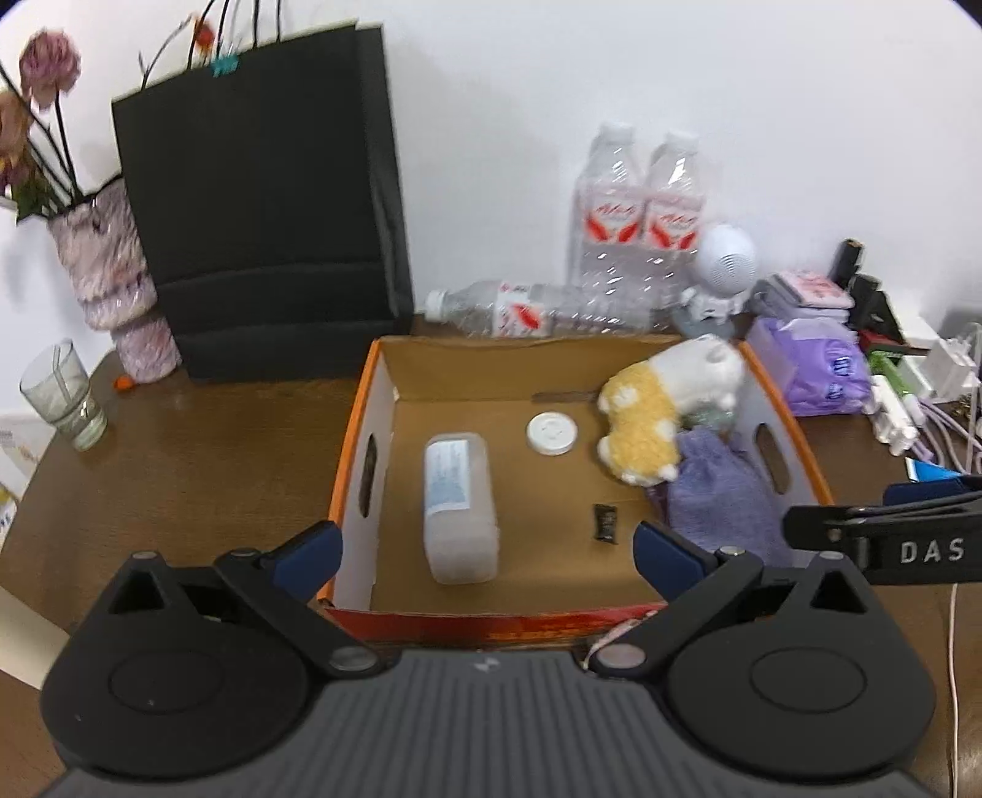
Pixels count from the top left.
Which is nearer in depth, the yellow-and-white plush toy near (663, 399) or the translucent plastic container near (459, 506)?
The translucent plastic container sits closer.
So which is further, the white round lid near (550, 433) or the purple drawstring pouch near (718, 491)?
The white round lid lies farther out.
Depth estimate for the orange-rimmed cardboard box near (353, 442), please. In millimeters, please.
It's about 295 millimeters away.
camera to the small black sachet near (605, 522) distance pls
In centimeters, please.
The small black sachet near (605, 522) sits about 32.4 centimeters away.
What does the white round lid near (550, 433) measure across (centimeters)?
Something like 4.4 centimeters.
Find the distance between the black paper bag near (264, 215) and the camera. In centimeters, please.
Approximately 32.7 centimeters.
